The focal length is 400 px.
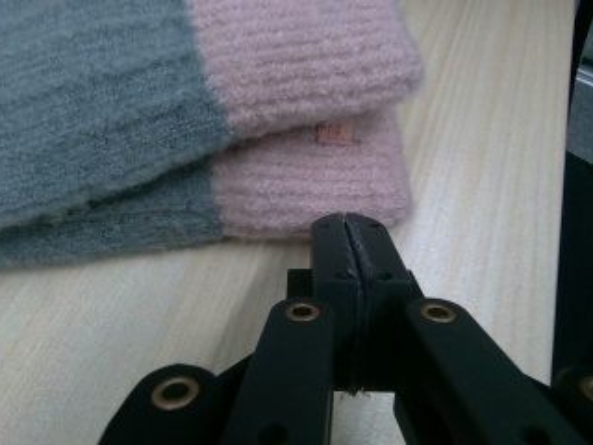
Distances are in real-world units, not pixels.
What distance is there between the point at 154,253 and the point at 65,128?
3.8 centimetres

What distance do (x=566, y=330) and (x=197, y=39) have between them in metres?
0.221

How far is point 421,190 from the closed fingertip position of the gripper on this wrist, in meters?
0.037

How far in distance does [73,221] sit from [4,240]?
0.017 m

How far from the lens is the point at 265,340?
6.3 cm

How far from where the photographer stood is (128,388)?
97 mm

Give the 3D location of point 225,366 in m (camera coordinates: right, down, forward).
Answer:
(-0.018, 0.036, 0.102)

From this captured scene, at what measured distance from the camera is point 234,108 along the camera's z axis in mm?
96

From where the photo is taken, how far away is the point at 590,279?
21.4 cm

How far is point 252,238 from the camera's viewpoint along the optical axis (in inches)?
4.37

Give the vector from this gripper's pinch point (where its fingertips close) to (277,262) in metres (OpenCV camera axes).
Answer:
(-0.019, 0.004, 0.001)

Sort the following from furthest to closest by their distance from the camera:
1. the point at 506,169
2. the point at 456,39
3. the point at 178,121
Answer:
the point at 456,39 → the point at 506,169 → the point at 178,121

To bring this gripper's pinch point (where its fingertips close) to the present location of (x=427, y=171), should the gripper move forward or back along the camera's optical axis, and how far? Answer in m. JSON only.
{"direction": "forward", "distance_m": 0.020}

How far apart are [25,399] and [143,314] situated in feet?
0.101

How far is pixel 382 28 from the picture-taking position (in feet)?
0.321

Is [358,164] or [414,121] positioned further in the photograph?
[414,121]

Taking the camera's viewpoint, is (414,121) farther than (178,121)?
Yes

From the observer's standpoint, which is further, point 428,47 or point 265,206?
point 428,47

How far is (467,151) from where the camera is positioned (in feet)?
0.454

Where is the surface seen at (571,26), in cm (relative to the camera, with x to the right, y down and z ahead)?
(12.2, -8.7, 17.3)

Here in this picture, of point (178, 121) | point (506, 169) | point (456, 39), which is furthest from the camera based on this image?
point (456, 39)

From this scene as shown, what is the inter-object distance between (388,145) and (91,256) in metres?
0.086

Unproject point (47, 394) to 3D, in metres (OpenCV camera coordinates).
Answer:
(-0.058, 0.040, 0.095)

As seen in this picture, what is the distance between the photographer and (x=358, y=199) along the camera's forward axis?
0.358 ft

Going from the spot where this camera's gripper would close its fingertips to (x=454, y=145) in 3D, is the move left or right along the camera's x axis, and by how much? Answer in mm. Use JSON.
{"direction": "right", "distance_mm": 42}

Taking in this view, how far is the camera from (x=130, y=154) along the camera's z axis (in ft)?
0.321
